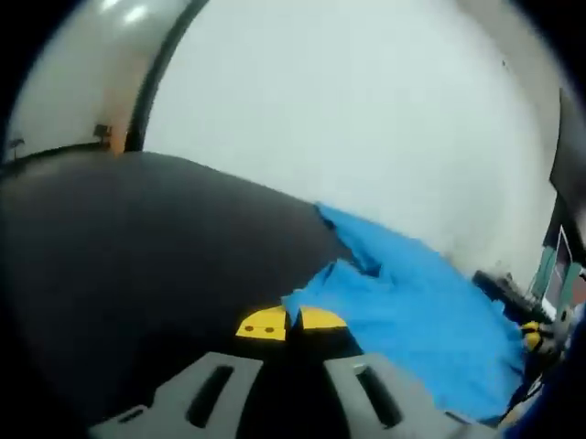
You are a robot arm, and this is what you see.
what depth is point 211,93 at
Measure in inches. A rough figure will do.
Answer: 12 in
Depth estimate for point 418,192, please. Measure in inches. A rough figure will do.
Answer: 16 in
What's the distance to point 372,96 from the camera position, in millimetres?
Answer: 330 mm
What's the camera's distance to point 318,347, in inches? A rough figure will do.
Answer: 3 in
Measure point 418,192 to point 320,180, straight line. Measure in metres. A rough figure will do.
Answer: 0.25 m
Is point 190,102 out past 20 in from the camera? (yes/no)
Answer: No
